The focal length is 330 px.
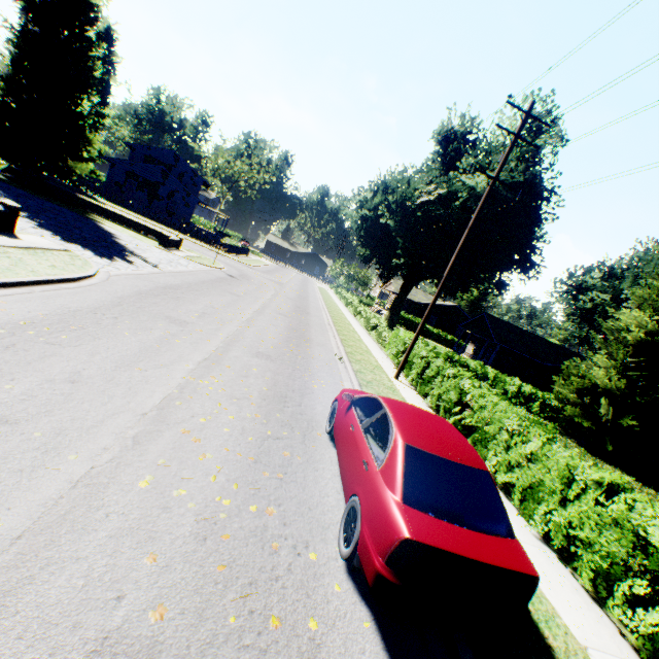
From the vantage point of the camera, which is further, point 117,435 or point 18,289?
point 18,289

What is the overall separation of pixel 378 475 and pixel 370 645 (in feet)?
5.11

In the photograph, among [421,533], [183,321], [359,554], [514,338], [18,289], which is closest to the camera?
[421,533]

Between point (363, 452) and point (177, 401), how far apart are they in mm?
3378

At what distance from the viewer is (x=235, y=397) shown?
6773 mm

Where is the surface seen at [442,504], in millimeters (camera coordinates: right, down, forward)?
(1267, 1961, 3703)

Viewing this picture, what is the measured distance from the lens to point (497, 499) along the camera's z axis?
410 cm

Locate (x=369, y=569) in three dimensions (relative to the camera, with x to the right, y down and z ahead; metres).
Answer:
(0.41, 2.49, 3.41)

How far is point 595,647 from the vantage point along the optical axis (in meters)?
4.33

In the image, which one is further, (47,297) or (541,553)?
(47,297)

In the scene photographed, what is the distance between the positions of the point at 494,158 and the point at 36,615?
31.2m

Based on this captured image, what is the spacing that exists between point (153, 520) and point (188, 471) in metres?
0.88

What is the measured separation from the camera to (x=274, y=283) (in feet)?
103

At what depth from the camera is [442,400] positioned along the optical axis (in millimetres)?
12648

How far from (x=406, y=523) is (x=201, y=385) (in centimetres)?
480

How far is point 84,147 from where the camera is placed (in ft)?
73.1

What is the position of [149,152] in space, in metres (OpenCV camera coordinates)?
(-26.75, -26.29, 49.06)

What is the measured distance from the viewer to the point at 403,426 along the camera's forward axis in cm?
459

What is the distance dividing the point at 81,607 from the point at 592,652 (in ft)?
19.3

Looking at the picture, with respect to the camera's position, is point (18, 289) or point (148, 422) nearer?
point (148, 422)

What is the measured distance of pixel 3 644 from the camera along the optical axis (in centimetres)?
220

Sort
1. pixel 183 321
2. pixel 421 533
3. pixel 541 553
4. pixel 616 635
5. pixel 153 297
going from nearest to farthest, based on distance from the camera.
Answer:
pixel 421 533, pixel 616 635, pixel 541 553, pixel 183 321, pixel 153 297

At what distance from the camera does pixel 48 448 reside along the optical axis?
376 cm
